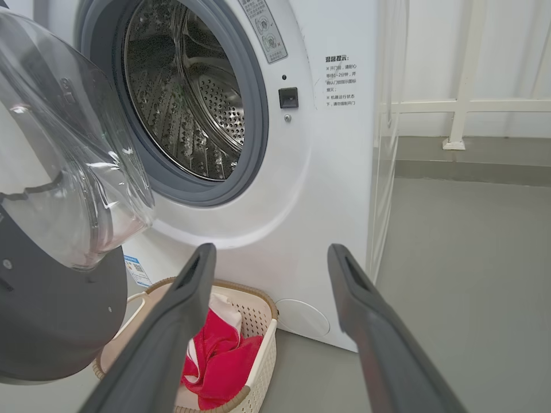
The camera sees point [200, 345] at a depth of 47.6 centimetres.
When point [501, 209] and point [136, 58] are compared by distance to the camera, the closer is point [136, 58].
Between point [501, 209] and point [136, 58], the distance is 105.9 centimetres.
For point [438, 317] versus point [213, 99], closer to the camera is point [438, 317].
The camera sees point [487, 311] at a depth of 58.5 centimetres.
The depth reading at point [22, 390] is 55.9 centimetres.
